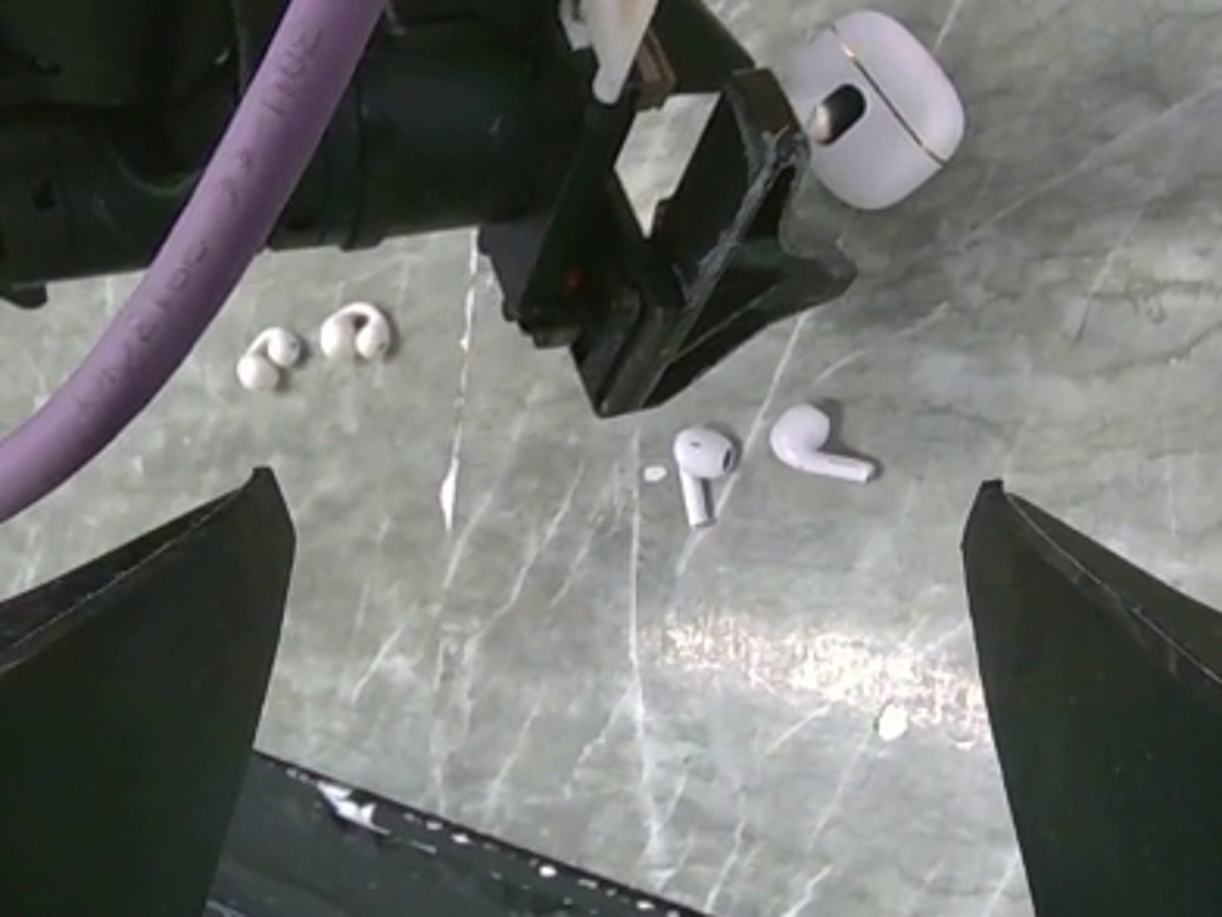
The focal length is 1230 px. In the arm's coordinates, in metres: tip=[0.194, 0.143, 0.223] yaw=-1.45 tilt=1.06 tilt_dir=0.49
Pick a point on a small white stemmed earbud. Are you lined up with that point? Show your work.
Small white stemmed earbud: pixel (799, 438)
Spot straight below the gripper: (1087, 482)
Offset right in the picture ≈ -0.079 m
Offset up in the picture ≈ 0.013 m
Picture right, in the arm's axes = (cos(yaw), sin(yaw)) = (cos(-1.45), sin(-1.45)) = (0.121, -0.993)
Picture up, in the arm's axes = (-sin(yaw), cos(yaw)) = (0.993, 0.121)
Move = offset right * picture right + offset up * picture up = -0.079 * (0.121, -0.993) + 0.013 * (0.993, 0.121) = (0.003, 0.080) m
New position = tip + move = (0.194, 0.143) + (0.003, 0.080) = (0.197, 0.223) m
Distance to move = sqrt(0.003^2 + 0.080^2) = 0.080 m
Lined up (within 0.02 m)? 0.080 >= 0.02, so no
